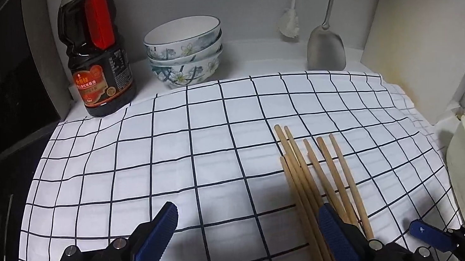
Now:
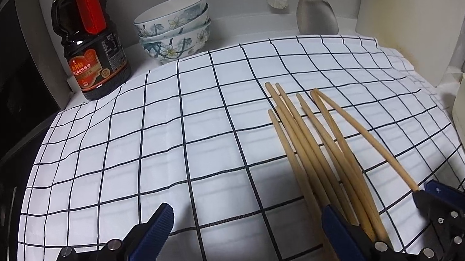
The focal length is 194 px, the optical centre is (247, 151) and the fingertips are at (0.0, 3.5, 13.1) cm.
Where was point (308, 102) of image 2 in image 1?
[314, 150]
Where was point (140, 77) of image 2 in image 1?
[147, 101]
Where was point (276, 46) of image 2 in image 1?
[286, 82]
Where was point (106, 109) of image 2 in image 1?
[111, 133]
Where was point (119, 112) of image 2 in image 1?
[125, 140]
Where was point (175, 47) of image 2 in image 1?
[186, 75]
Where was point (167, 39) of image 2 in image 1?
[178, 66]
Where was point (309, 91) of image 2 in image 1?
[315, 136]
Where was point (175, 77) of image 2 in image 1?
[184, 107]
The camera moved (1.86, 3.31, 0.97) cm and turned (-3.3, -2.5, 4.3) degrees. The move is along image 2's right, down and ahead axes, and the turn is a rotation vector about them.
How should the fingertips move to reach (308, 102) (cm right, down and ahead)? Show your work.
Same point in image 1: (314, 150)
Lens distortion: too large to triangulate
Depth ~ 20.1 cm
Right of the camera ~ 6.6 cm
Down from the camera ~ -5.4 cm
From the fingertips = (right, down, depth) - fingertips = (6.6, -5.4, 20.1) - (0.0, 3.5, 13.1) = (6.6, -8.9, 7.0) cm
Between the fingers? no
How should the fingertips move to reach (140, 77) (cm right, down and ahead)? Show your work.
Same point in image 1: (147, 101)
Lens distortion: too large to triangulate
Depth ~ 23.2 cm
Right of the camera ~ -15.4 cm
Down from the camera ~ -10.7 cm
From the fingertips = (right, down, depth) - fingertips = (-15.4, -10.7, 23.2) - (0.0, 3.5, 13.1) = (-15.4, -14.2, 10.1) cm
Between the fingers? no
